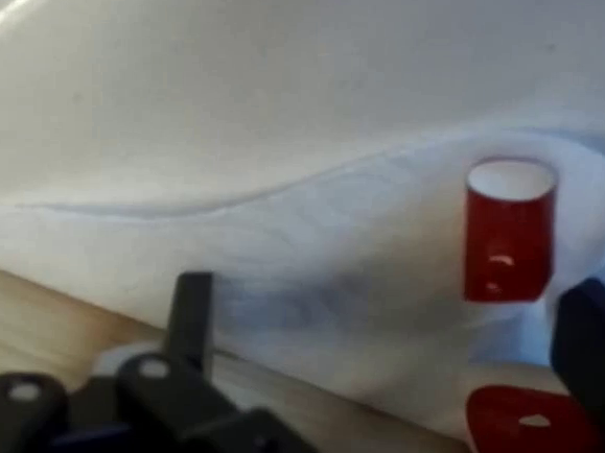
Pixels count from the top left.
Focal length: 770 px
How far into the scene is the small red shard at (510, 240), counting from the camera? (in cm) 16.2 cm.
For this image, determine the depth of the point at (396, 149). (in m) 0.152 m.
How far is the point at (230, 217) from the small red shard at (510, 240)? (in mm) 58 mm.
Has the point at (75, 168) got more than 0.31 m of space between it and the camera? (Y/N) N.
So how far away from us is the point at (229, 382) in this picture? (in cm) 17.8 cm.
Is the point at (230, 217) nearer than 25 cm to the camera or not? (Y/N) Y.
